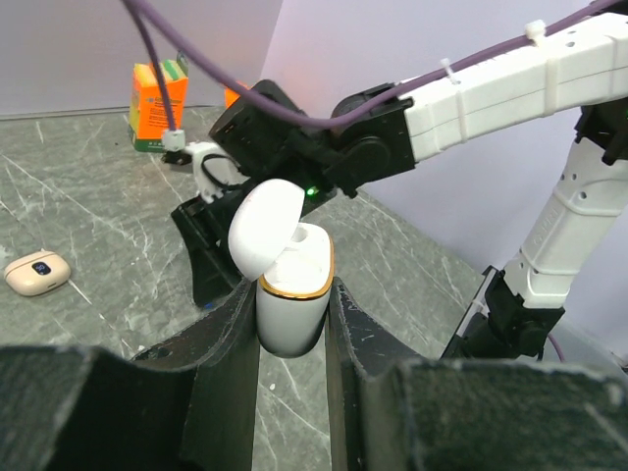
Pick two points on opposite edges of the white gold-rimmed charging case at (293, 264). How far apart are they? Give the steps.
Real size ≈ 2.8 cm
Endpoints: (250, 279), (333, 251)
Apparent size = sqrt((333 - 250)^2 + (279 - 251)^2) = 88 px
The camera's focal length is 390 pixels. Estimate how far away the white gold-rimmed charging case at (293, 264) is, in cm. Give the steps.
Depth = focal length * real size / apparent size = 390 * 2.8 / 88 = 12.4 cm
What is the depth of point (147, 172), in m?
0.621
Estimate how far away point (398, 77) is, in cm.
78.1
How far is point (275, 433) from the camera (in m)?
0.376
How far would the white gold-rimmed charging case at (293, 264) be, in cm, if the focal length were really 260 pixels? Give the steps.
Depth = focal length * real size / apparent size = 260 * 2.8 / 88 = 8.3 cm
